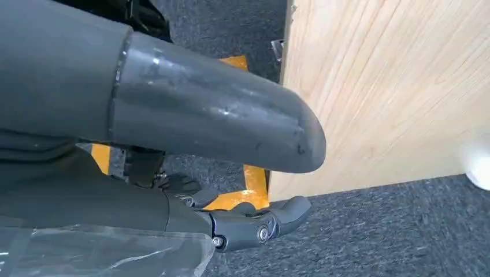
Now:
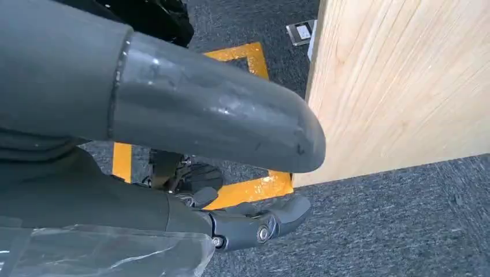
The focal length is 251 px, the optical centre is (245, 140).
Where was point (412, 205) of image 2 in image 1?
[382, 223]
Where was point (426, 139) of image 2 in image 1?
[394, 162]
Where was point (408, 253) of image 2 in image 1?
[376, 270]
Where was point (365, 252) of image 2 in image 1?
[335, 268]
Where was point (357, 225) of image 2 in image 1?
[329, 241]
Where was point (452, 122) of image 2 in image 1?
[417, 147]
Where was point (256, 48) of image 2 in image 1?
[241, 62]
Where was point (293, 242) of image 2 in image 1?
[267, 257]
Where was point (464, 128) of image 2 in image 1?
[428, 153]
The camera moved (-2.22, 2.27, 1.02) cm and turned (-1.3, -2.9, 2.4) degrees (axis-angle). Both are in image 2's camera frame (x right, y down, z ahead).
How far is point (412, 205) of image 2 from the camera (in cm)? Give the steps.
In image 1: (382, 223)
Lens distortion: small
Corrected for the turn = (382, 223) rotated by (1.3, 2.9, -2.4) degrees = (401, 213)
Parallax in x = 401 − 412 = -11 px
Pixels from centre = 401 − 245 = 156 px
Depth = (focal length × move right − pixels from centre × move ahead) ÷ parallax = (251 × (-2.22) − 156 × 1.02) ÷ (-11) = (-557.22 − 159.12) ÷ (-11) = -716.34 ÷ (-11) = 65.1 cm
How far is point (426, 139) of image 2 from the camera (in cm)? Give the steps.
In image 1: (394, 162)
Lens distortion: small
Corrected for the turn = (394, 162) rotated by (1.3, 2.9, -2.4) degrees = (412, 150)
Parallax in x = 412 − 426 = -14 px
Pixels from centre = 412 − 245 = 167 px
Depth = (focal length × move right − pixels from centre × move ahead) ÷ parallax = (251 × (-2.22) − 167 × 1.02) ÷ (-14) = (-557.22 − 170.34) ÷ (-14) = -727.56 ÷ (-14) = 52.0 cm
